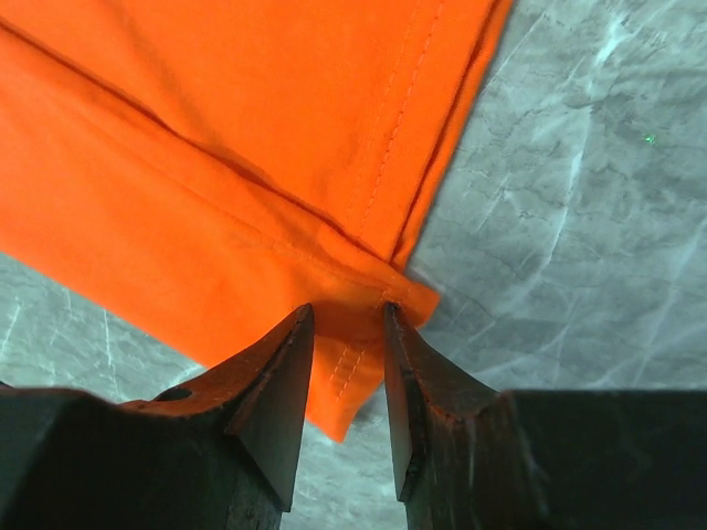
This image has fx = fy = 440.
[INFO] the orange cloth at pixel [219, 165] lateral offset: 42mm to the left.
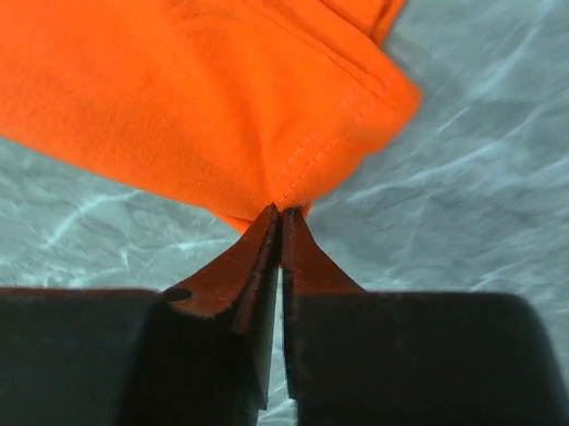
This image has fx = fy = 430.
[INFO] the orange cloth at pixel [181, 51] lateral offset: 30mm to the left.
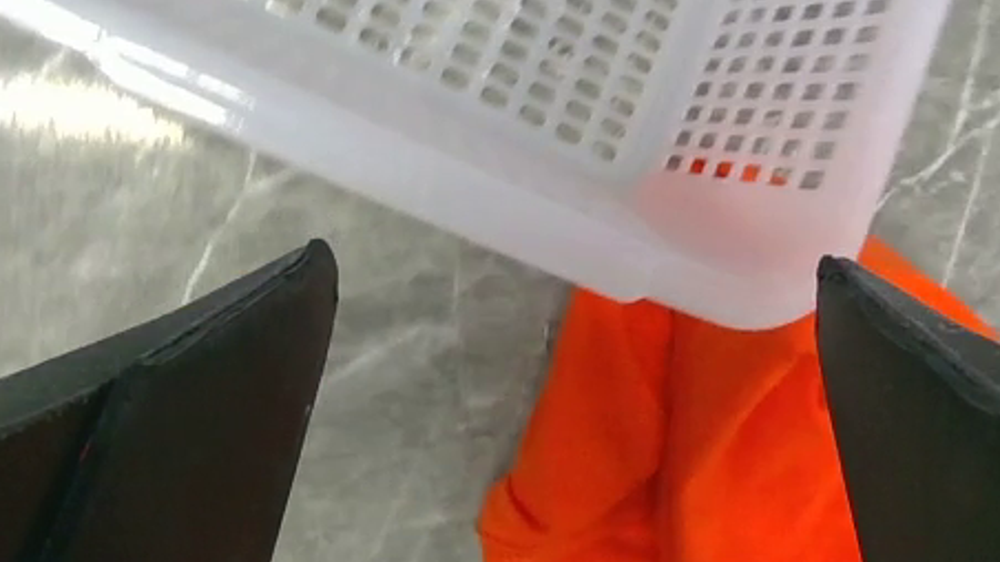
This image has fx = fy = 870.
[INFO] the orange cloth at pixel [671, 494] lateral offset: 27mm to the right.
